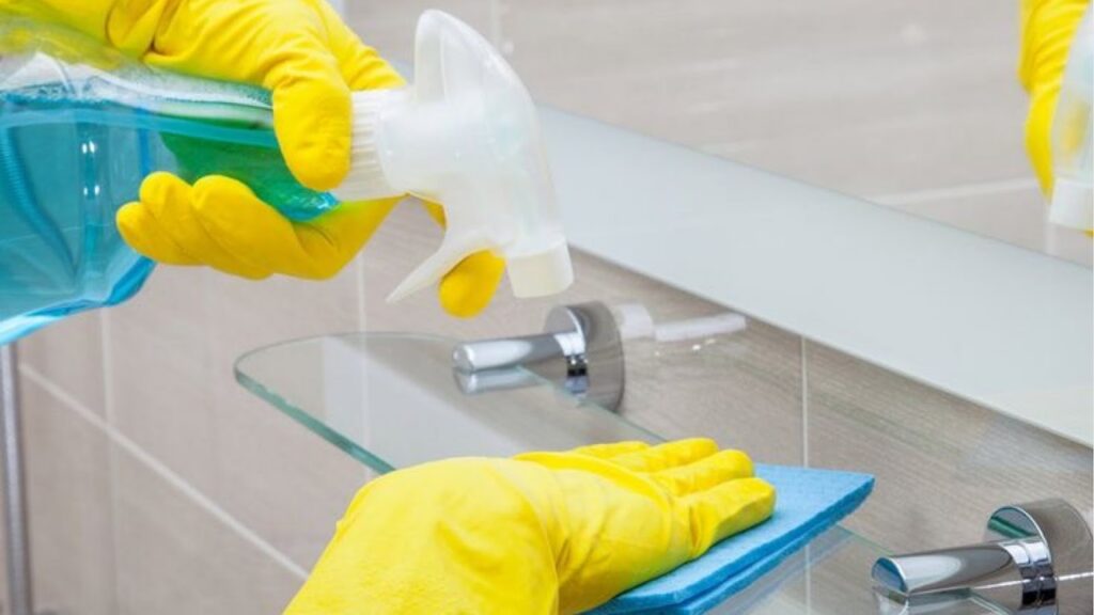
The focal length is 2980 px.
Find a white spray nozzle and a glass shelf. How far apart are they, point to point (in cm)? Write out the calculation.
White spray nozzle: at (463, 160), depth ~ 96.5 cm
Glass shelf: at (509, 422), depth ~ 116.9 cm
Offset across the image ~ 9.3 cm
Depth offset = 116.9 - 96.5 = 20.4 cm
Straight-line distance = sqrt(offset across the image**2 + depth offset**2) = sqrt(9.3**2 + 20.4**2) = 22.4 cm
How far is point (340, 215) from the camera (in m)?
1.049
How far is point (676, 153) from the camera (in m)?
1.306
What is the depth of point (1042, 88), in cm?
98.6
